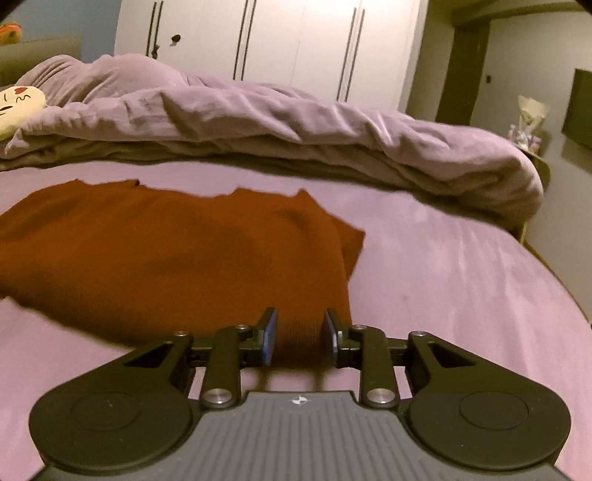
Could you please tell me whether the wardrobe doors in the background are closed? Yes, they look closed.
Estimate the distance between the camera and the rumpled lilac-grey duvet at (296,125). 17.9 inches.
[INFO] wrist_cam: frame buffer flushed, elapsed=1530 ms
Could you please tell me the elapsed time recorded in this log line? 1530 ms
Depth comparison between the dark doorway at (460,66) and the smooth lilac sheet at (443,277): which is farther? The dark doorway.
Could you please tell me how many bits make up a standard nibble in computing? Four bits
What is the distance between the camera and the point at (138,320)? 6.2 inches.
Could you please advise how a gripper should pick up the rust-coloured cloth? Pinch a raised fold or edge gently and lift slowly so the fabric doesn't slip.
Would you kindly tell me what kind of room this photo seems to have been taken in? It looks like a bedroom, with a bed in front of a white wardrobe.
